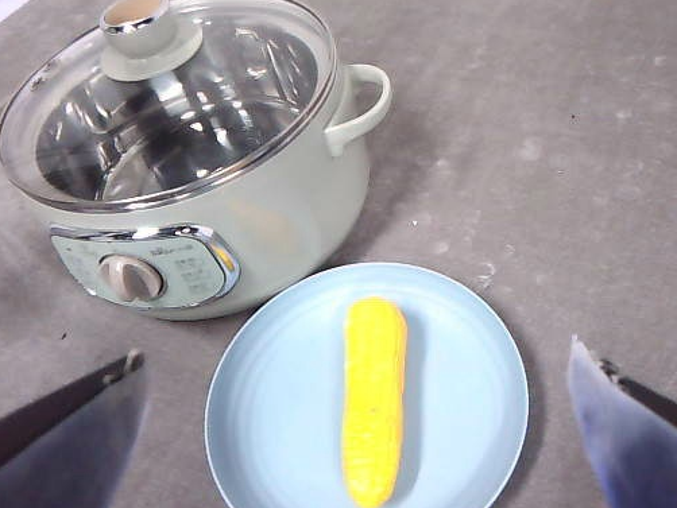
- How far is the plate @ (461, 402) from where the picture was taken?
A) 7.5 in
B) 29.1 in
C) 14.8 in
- C
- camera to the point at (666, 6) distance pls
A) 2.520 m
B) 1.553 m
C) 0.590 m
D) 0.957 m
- C
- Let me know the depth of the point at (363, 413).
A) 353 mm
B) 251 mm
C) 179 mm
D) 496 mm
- A
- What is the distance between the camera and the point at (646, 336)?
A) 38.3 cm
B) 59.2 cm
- A
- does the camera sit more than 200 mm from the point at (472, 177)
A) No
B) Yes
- B
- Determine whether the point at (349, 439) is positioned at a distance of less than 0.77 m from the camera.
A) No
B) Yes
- B
